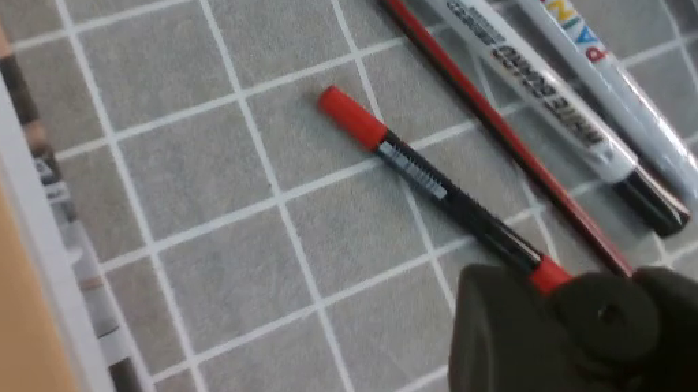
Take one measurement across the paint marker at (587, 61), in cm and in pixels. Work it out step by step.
Actual span ≈ 1.4 cm
Edge pixels: (575, 72), (605, 48)
Span in the image = √((605 − 575)² + (72 − 48)²) = 38 px
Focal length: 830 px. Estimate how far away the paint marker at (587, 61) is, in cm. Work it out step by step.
Distance from the camera = focal length × actual span ÷ span in the image = 830 × 1.4 ÷ 38 = 30.6 cm
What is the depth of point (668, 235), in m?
0.323
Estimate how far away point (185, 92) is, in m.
0.285
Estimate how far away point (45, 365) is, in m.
0.230
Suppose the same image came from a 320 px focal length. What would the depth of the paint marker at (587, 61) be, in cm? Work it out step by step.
Distance from the camera = focal length × actual span ÷ span in the image = 320 × 1.4 ÷ 38 = 11.8 cm
